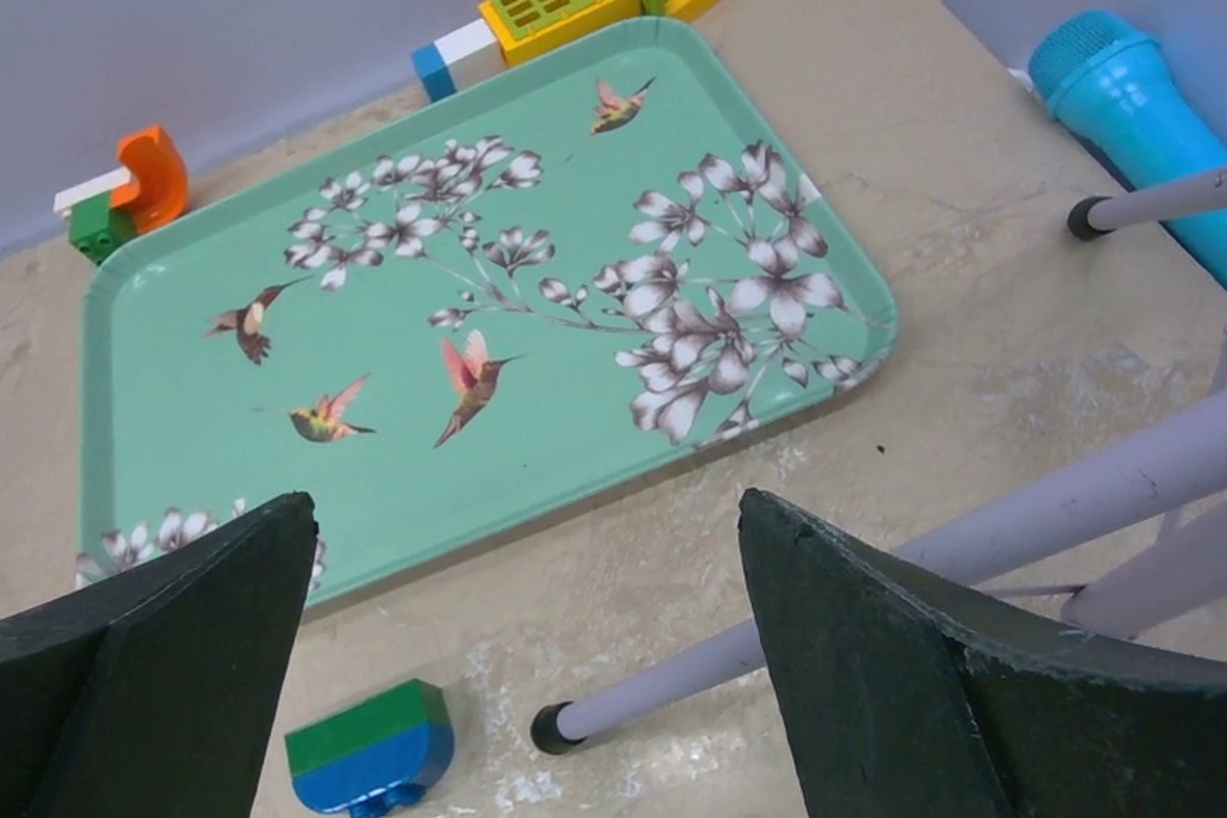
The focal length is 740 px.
- The length of the green bird-patterned tray is what?
- In real life, the green bird-patterned tray is about 448 millimetres long.
- Compute the depth of the green bird-patterned tray in camera coordinates.
- The green bird-patterned tray has a depth from the camera of 423 millimetres.
